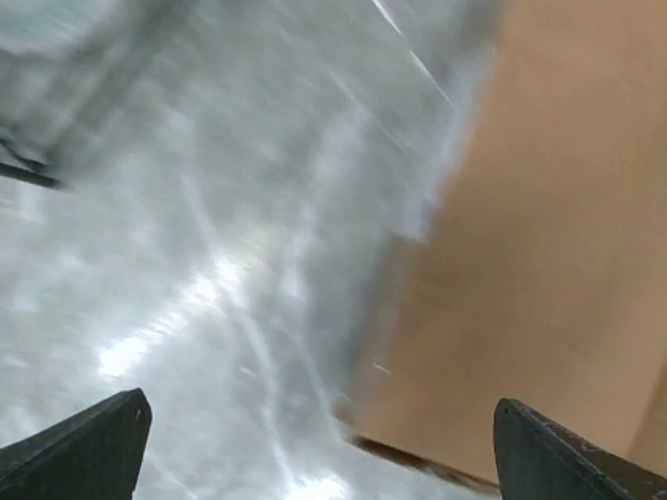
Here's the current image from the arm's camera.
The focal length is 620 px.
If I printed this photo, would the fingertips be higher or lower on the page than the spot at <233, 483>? higher
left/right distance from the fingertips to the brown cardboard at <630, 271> 15 cm to the right
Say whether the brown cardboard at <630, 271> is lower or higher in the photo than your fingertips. higher
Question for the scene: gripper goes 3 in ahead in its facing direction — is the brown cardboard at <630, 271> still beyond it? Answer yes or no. yes
